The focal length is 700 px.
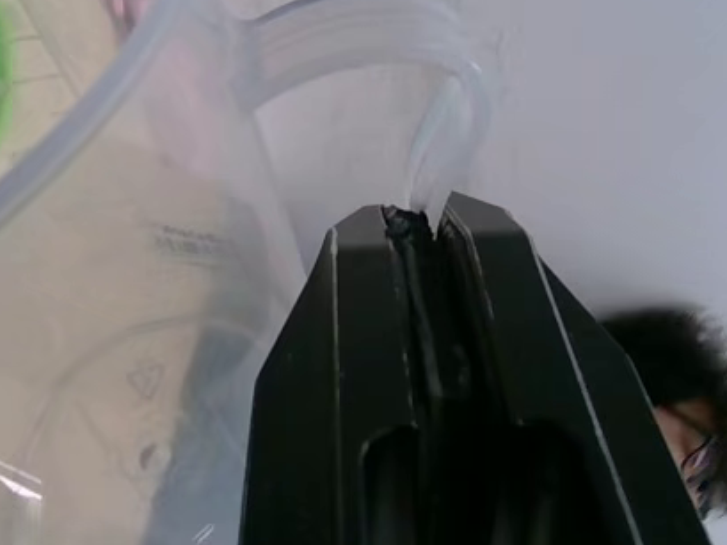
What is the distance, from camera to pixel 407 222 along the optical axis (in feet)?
0.255

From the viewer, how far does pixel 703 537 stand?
52mm

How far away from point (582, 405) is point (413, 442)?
1.4 centimetres

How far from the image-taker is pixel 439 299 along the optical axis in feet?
0.224

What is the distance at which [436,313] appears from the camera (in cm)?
6.7

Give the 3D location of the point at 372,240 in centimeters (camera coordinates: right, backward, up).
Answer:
(0.1, -7.2, 0.3)

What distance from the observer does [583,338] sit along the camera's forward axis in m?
0.063

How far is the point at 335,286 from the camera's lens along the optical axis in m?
0.066

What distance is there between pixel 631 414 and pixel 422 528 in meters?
0.020

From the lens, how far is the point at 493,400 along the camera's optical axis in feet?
0.187

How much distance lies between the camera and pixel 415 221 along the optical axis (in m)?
0.078

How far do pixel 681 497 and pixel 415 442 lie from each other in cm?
2.1

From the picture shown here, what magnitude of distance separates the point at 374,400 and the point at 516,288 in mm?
18

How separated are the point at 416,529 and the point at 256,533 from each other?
1.5cm

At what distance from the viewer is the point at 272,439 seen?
56mm

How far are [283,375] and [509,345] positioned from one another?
0.064 feet

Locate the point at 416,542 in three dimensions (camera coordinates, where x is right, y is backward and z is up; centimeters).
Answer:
(0.5, -6.0, -2.3)

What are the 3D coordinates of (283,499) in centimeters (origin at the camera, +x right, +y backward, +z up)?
(-0.6, -5.2, -1.7)
